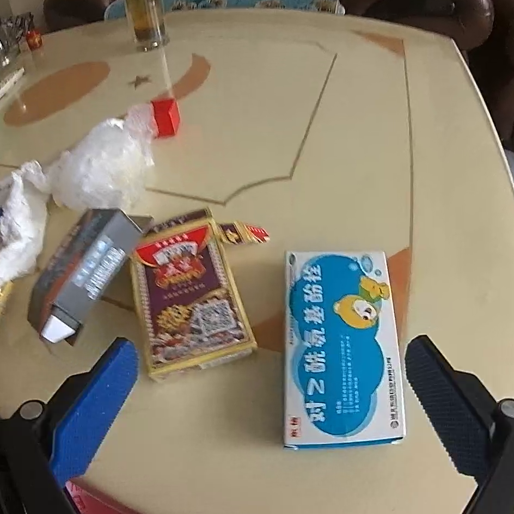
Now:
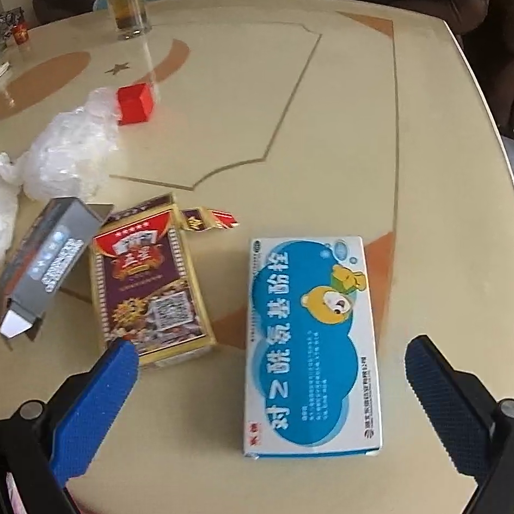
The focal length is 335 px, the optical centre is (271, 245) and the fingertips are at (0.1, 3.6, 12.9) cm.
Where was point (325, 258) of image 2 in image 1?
[353, 270]
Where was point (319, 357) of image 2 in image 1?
[350, 358]
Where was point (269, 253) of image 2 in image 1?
[303, 265]
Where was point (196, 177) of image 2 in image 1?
[227, 192]
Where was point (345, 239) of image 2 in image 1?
[370, 253]
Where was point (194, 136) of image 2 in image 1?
[222, 152]
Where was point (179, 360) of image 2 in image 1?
[222, 362]
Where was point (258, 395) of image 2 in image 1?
[298, 392]
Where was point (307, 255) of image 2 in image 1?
[337, 268]
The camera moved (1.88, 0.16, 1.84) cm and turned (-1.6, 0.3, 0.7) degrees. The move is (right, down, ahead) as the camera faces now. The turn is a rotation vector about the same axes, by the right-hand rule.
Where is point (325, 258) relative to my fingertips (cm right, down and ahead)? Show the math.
In image 1: (353, 270)
Lens distortion: too large to triangulate
Depth ≈ 16.8 cm
Right of the camera = (x - centre x) * depth / focal length = (325 - 271) * 16.8 / 335 = 2.7 cm
Down from the camera = (y - centre y) * depth / focal length = (258 - 245) * 16.8 / 335 = 0.7 cm
From the fingertips = (right, down, depth) - fingertips = (2.7, 0.7, 16.8) - (0.1, 3.6, 12.9) = (2.6, -2.9, 3.9) cm
Is that point where the fingertips would close? no
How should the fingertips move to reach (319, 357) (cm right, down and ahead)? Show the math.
In image 1: (350, 358)
Lens distortion: too large to triangulate
Depth ≈ 14.1 cm
Right of the camera ≈ 2.1 cm
Down from the camera ≈ 4.9 cm
From the fingertips = (right, down, depth) - fingertips = (2.1, 4.9, 14.1) - (0.1, 3.6, 12.9) = (2.0, 1.3, 1.2) cm
Is that point where the fingertips would close? maybe
